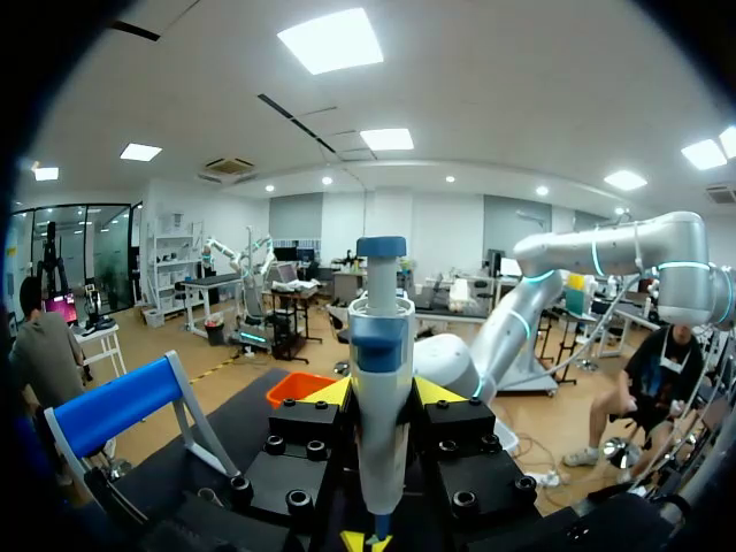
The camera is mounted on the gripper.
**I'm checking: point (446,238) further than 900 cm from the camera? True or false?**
False.

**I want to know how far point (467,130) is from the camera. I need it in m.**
~2.253 m.

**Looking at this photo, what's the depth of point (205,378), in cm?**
~175.5 cm.

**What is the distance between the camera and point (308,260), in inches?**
~217.2 in.

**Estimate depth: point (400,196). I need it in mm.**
~4914 mm.

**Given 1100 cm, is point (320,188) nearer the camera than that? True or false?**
True.

